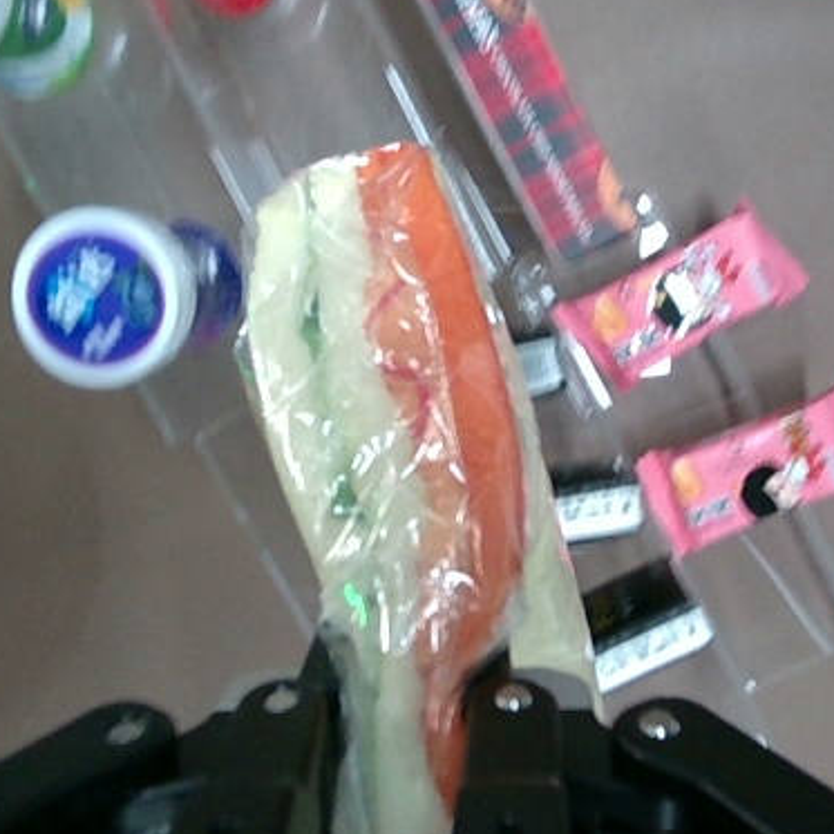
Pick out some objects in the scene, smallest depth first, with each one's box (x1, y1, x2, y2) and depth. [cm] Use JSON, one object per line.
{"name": "white lid green container", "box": [11, 206, 197, 389], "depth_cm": 27.3}
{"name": "pink snack packet", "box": [552, 201, 807, 389], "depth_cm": 44.1}

